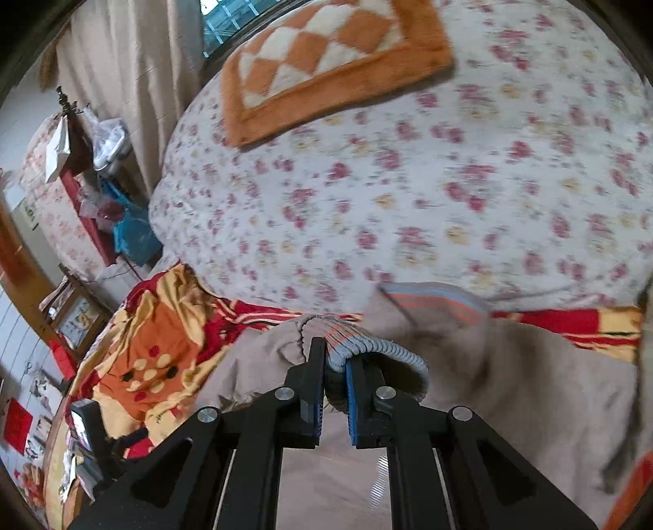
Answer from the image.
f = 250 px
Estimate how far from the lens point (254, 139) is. 370 millimeters, roughly.
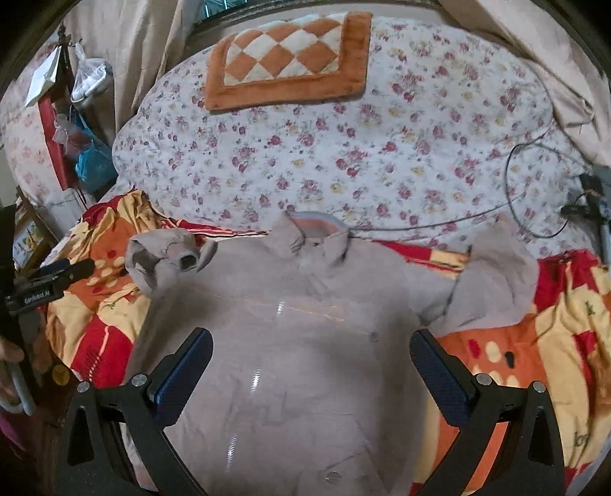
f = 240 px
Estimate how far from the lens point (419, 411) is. 224 millimeters, roughly.
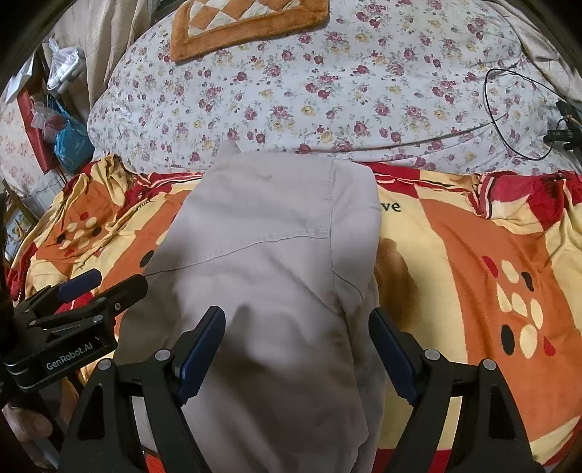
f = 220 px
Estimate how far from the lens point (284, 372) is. 119 millimeters, roughly.
